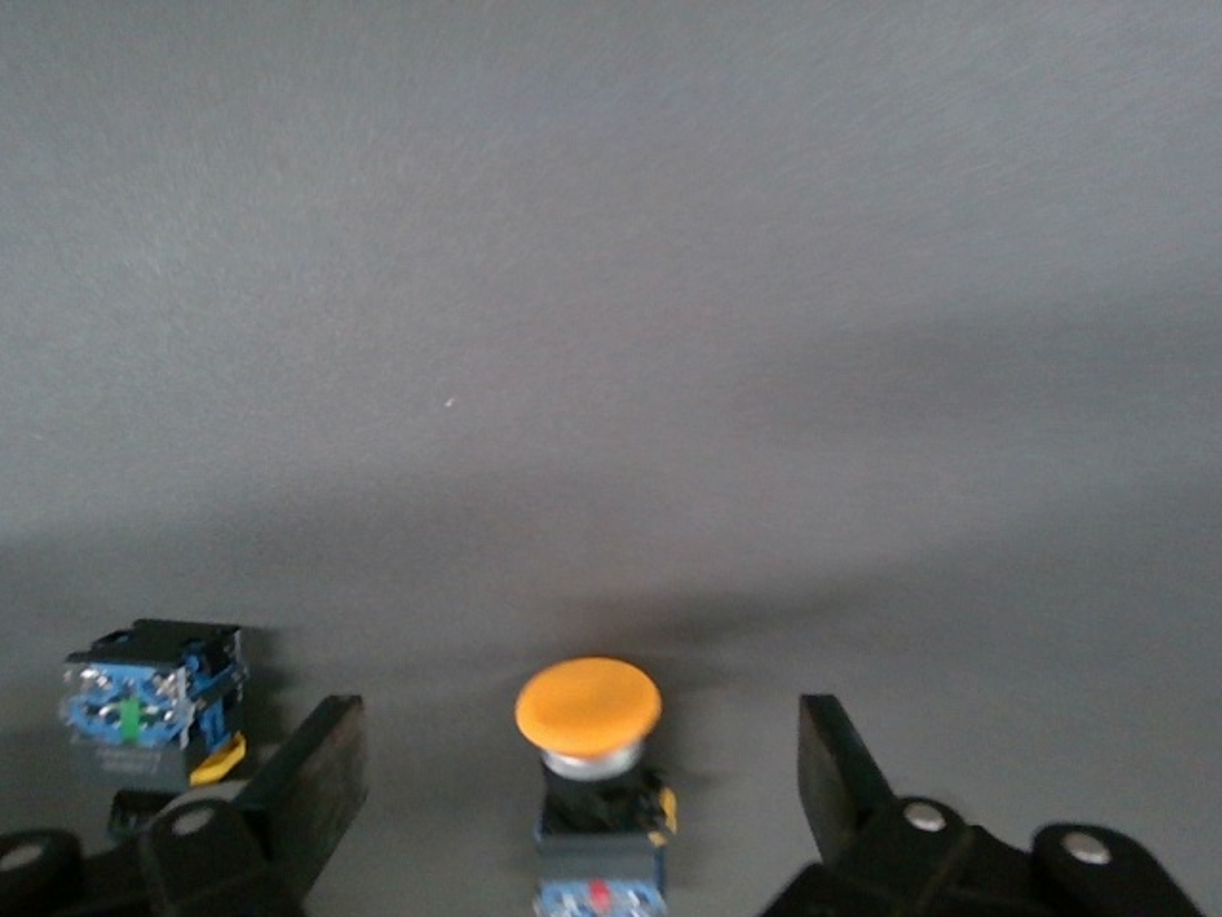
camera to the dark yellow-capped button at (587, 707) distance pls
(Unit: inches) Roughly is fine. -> About 8 inches
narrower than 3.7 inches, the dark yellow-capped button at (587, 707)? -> Yes
